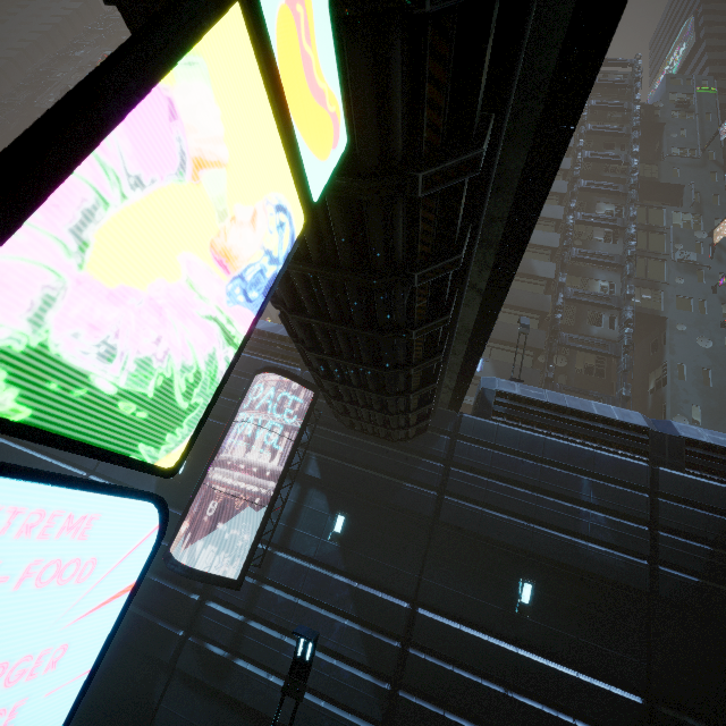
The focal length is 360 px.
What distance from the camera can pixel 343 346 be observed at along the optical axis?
6.60m

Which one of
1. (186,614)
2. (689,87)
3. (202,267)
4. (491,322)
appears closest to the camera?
(202,267)

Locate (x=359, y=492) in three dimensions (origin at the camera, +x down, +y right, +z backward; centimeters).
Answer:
(421, -13, -1177)

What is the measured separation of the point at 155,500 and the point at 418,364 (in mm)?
5902

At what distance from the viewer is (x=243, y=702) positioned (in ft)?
31.8

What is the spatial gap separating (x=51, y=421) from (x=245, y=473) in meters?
12.9

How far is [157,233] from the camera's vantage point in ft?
2.99

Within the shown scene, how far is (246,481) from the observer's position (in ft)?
41.0

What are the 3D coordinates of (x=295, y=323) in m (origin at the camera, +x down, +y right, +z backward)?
(-0.73, -1.26, -6.77)

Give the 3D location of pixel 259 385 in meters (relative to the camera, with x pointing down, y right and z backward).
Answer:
(0.84, -3.96, -13.86)

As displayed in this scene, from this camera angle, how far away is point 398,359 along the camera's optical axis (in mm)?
6672

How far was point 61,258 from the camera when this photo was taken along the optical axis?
717 mm

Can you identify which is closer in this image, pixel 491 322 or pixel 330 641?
pixel 491 322

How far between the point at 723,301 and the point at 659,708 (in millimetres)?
29954

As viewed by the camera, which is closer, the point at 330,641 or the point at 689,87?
the point at 330,641

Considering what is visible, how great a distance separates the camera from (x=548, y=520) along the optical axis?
10.9 metres

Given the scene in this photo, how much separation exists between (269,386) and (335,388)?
5.41 meters

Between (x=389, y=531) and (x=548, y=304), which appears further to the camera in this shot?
(x=548, y=304)

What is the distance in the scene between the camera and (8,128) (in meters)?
49.6

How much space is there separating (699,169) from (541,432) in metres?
37.9

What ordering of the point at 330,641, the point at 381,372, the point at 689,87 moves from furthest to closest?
1. the point at 689,87
2. the point at 330,641
3. the point at 381,372

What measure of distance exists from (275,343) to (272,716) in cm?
1166

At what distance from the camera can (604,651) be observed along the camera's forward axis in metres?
9.56
